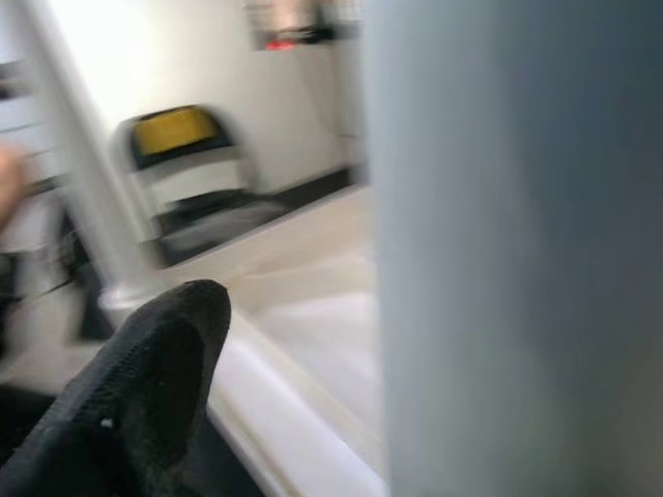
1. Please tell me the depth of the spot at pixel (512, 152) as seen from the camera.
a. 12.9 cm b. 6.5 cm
b
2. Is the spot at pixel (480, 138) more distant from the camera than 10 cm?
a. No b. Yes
a
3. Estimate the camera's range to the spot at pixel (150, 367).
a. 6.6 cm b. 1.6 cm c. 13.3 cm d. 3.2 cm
a
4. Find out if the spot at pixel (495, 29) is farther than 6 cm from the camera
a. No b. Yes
b
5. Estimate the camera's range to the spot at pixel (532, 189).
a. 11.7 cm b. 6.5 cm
b
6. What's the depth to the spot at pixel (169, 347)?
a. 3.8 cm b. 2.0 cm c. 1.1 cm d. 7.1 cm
d
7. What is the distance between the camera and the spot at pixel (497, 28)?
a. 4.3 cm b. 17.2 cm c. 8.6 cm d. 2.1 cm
c
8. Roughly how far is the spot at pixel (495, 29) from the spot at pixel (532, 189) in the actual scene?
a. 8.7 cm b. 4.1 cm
b
